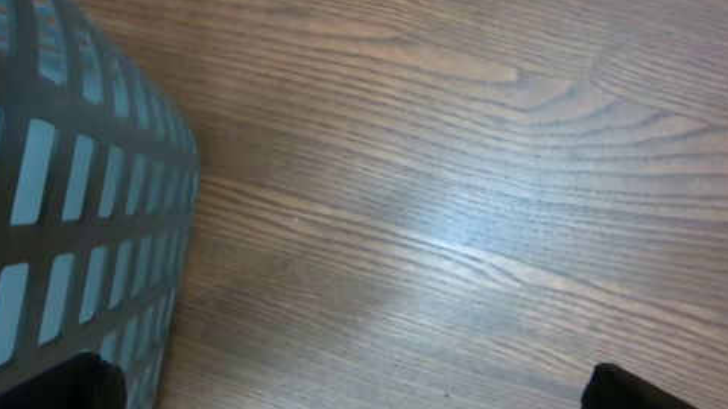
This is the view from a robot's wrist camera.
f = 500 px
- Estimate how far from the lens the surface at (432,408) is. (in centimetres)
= 33.0
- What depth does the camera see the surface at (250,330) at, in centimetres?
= 33.1
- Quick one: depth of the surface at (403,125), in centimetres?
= 33.2
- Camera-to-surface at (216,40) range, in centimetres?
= 33.2
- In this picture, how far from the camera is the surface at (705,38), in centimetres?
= 33.5
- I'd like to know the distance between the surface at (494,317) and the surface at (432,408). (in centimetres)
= 7.4
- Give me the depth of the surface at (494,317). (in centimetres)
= 33.1
